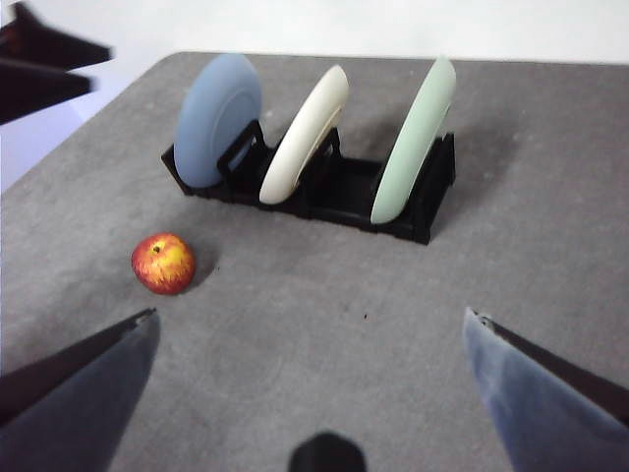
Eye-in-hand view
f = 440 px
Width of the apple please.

8.0 cm

